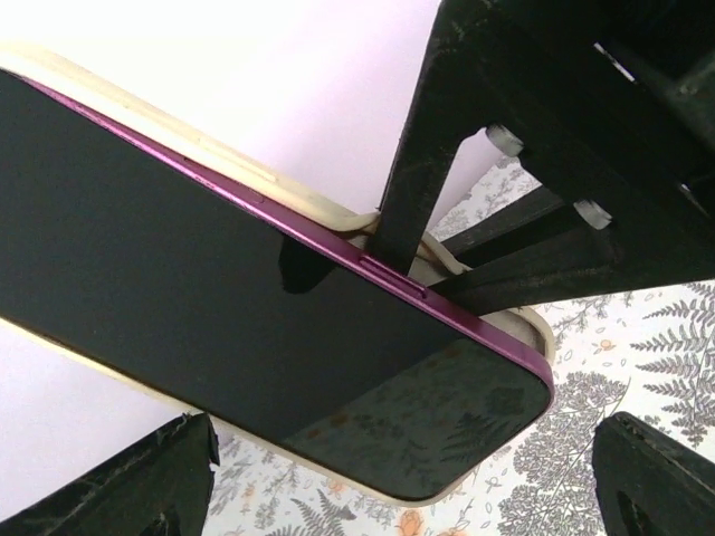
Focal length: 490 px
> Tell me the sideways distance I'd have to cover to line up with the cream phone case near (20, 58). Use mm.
left by 70 millimeters
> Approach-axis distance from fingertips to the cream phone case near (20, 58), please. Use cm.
approximately 2.3 centimeters
